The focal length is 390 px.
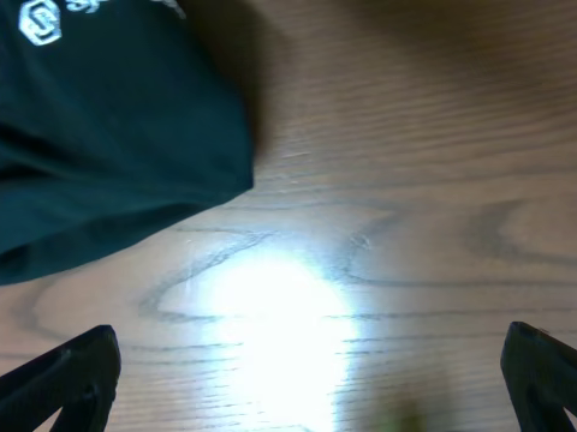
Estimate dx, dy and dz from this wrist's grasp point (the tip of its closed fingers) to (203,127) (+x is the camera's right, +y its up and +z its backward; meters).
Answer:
(-0.046, 0.078, -0.100)

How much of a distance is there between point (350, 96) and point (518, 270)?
15.8 cm

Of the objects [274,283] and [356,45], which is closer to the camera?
[356,45]

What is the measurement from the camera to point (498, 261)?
0.816ft

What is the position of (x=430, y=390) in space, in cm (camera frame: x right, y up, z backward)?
(10.2, -12.5, -27.2)

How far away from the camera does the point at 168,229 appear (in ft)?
0.886

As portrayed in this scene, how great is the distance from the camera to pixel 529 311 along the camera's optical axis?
0.253m

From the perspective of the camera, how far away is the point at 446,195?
244 mm

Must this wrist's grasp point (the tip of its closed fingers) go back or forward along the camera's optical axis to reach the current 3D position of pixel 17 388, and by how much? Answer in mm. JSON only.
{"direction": "back", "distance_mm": 25}

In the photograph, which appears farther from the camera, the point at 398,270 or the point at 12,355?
the point at 12,355

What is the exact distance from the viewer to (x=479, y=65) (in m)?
0.227

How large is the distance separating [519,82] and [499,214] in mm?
81

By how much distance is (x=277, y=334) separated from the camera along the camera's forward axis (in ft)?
0.907

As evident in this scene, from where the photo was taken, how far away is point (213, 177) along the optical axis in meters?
0.210

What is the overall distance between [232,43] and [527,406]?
234 mm

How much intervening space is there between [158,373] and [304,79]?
0.234m

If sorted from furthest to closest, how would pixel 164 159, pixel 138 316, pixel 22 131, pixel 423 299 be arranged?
pixel 138 316 → pixel 423 299 → pixel 22 131 → pixel 164 159

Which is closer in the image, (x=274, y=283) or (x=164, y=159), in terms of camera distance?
(x=164, y=159)

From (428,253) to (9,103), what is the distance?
26.6cm

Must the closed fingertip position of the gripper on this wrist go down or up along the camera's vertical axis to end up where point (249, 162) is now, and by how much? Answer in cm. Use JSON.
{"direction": "up", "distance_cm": 6.2}

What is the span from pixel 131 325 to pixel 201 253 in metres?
0.078

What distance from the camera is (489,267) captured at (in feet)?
0.820

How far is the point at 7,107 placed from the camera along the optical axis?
8.91 inches

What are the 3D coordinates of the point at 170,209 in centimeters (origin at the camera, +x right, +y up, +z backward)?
(-7.5, 0.4, -25.3)

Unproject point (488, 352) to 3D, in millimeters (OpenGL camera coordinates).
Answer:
(138, -94, -262)

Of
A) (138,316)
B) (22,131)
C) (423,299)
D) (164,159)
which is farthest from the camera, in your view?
(138,316)

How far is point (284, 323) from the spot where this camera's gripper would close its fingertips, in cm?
18.4
